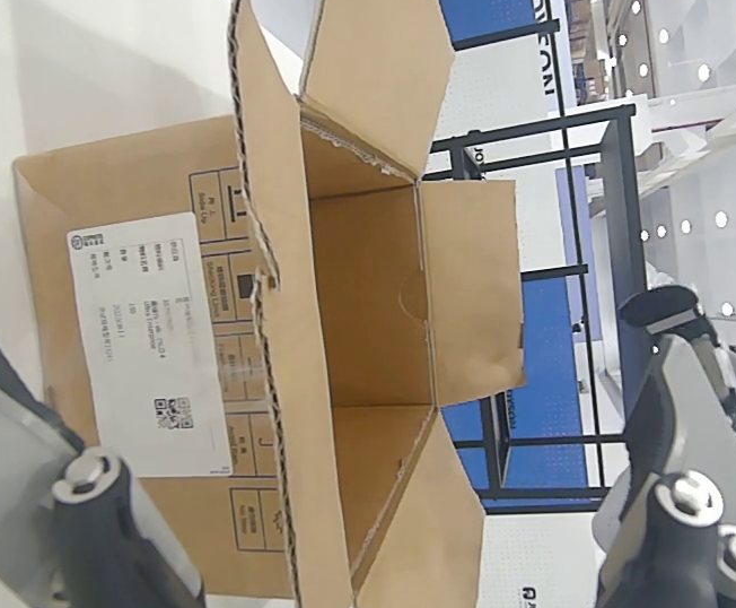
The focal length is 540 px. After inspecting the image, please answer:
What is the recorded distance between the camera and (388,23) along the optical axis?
0.919 feet

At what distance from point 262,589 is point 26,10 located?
33.6 cm

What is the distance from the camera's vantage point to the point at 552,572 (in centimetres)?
328.3

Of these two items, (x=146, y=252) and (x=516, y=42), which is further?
(x=516, y=42)

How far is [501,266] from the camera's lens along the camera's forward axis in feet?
1.604

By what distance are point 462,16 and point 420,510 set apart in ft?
11.163

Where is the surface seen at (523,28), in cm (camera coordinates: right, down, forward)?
(88.9, -157.8, 306.4)

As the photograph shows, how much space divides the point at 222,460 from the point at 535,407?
10.656ft

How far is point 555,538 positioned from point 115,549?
3759 mm

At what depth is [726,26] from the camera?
4.449m

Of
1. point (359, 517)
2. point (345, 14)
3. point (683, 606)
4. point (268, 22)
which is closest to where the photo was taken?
point (683, 606)

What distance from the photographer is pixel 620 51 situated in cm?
507.8

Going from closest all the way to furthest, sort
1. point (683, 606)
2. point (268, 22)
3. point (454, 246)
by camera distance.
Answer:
point (683, 606), point (454, 246), point (268, 22)

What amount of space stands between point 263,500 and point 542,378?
318.2cm

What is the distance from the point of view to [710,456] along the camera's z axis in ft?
0.294

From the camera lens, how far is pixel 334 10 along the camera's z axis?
226 millimetres

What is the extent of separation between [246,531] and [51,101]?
0.865ft

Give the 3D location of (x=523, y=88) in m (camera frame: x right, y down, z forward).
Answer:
(0.907, -1.257, 3.128)

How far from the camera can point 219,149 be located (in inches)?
9.94

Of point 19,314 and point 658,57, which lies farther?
point 658,57

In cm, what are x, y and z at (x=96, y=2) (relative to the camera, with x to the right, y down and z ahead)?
(-17.6, -19.5, 35.4)

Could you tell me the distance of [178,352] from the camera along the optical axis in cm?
26.8

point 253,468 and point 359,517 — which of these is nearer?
point 253,468
